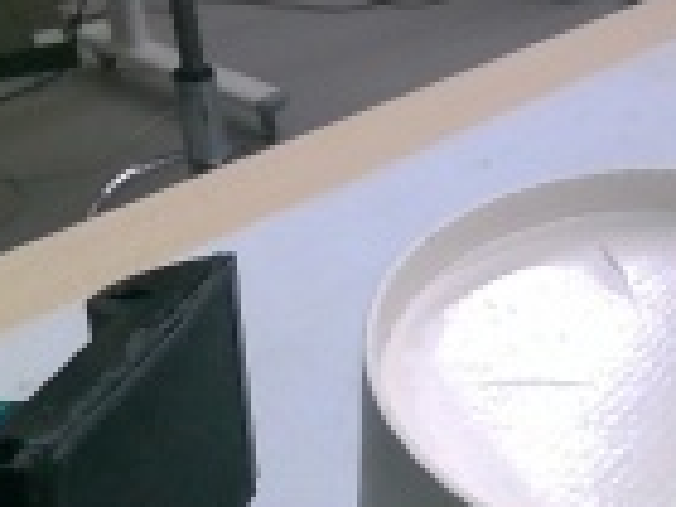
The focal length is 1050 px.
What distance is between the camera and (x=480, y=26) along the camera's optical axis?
2182 mm

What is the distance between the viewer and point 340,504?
27.3cm

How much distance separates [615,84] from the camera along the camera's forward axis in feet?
1.540

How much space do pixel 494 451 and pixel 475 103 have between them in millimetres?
408

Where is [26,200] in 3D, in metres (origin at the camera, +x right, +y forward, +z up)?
(-0.452, 1.687, 0.077)

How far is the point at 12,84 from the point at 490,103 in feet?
5.640

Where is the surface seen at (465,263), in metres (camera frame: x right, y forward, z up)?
(0.012, 0.096, -0.001)

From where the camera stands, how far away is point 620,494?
7.1 cm

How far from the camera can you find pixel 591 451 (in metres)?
0.075

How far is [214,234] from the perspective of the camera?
392mm

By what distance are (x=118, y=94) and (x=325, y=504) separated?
1790 mm

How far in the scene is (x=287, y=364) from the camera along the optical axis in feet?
1.059

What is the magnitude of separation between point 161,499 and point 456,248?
0.111 ft

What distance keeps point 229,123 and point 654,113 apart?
142.2cm

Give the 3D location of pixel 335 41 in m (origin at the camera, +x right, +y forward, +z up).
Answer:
(0.006, 2.155, 0.423)

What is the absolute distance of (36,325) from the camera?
350mm

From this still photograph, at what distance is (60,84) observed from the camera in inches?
80.32
